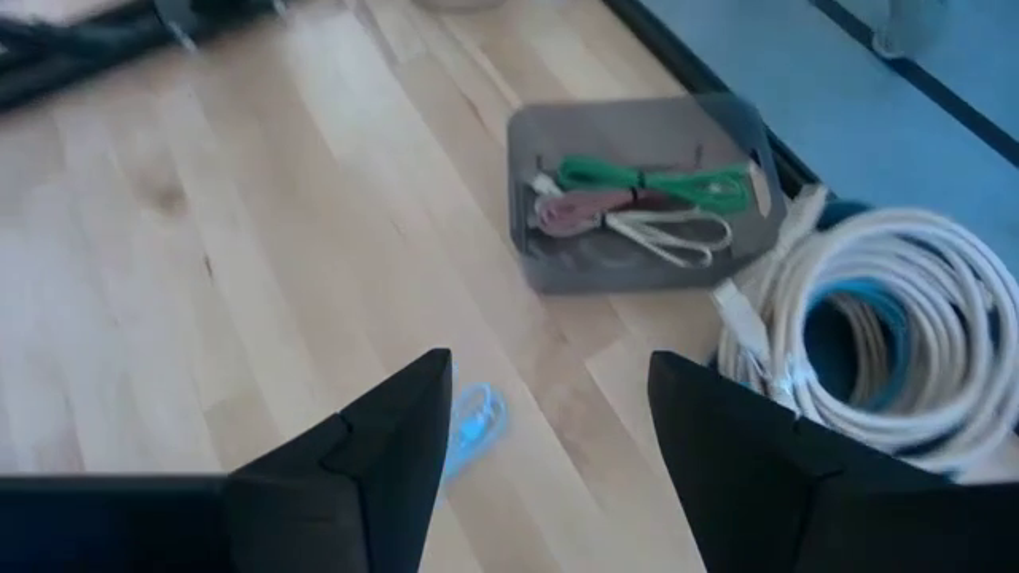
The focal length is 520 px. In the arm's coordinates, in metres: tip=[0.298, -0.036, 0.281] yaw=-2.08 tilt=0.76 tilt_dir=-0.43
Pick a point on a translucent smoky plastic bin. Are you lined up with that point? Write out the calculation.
Translucent smoky plastic bin: pixel (691, 134)
Spot straight below the gripper: (551, 463)
Gap right in the picture ~ 0.135 m
Gap up in the picture ~ 0.281 m
Picture right, in the arm's axes = (cos(yaw), sin(yaw)) = (cos(-2.08), sin(-2.08)) = (-0.487, -0.873)
Picture up, in the arm's axes = (-sin(yaw), cos(yaw)) = (0.873, -0.487)
Move = gap right * picture right + gap up * picture up = 0.135 * (-0.487, -0.873) + 0.281 * (0.873, -0.487) = (0.180, -0.255) m
Goal = tip + move = (0.298, -0.036) + (0.180, -0.255) = (0.478, -0.291) m
Length of the move = sqrt(0.180**2 + (-0.255)**2) = 0.312 m
Lined up (within 0.02 m)? 0.312 >= 0.02, so no
